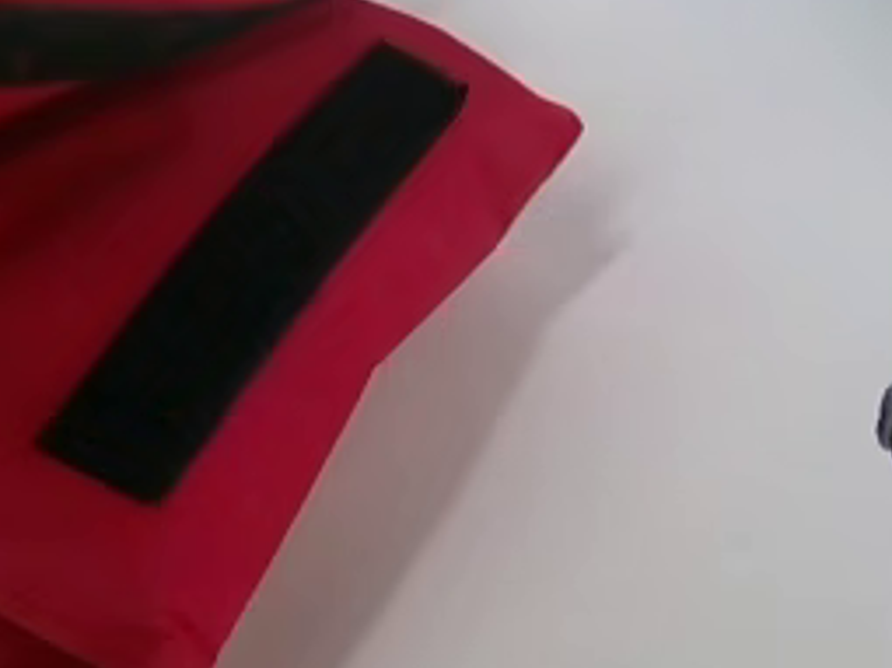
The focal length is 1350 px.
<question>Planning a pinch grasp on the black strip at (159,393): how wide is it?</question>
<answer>About 2.3 cm.</answer>
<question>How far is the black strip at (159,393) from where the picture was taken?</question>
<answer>About 22.4 cm.</answer>
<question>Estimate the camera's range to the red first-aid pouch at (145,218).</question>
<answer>About 24.7 cm.</answer>
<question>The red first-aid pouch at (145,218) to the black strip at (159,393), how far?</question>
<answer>About 3.9 cm.</answer>
